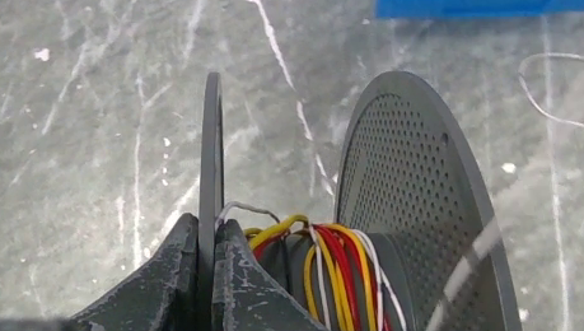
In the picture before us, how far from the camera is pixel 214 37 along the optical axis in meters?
0.42

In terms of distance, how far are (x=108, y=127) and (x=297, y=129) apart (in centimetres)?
14.4

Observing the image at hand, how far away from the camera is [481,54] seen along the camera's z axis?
15.95 inches

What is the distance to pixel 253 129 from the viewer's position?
402 millimetres

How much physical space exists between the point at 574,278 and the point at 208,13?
31.6cm

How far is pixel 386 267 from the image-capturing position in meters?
0.18

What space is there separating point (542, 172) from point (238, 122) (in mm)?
209

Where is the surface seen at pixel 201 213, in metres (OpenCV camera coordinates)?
(-0.022, 0.011, 0.130)

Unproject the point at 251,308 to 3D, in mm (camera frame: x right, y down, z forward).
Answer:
(-6, 22, 85)

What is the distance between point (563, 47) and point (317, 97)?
0.17m

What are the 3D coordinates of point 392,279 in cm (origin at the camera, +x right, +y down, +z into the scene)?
(3.1, 3.6, 17.7)

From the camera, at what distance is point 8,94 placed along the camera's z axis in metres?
0.42

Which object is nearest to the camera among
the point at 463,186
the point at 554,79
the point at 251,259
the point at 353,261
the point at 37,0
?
the point at 251,259

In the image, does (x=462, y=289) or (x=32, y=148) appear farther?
(x=32, y=148)

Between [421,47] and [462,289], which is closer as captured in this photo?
[462,289]

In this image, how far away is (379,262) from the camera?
181mm

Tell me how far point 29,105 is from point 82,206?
0.325ft

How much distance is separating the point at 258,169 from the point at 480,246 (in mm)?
261

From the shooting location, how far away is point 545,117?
390mm

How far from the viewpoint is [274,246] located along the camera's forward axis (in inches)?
7.07

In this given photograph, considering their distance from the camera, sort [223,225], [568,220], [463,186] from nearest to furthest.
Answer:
[223,225] < [463,186] < [568,220]

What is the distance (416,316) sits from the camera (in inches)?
6.62
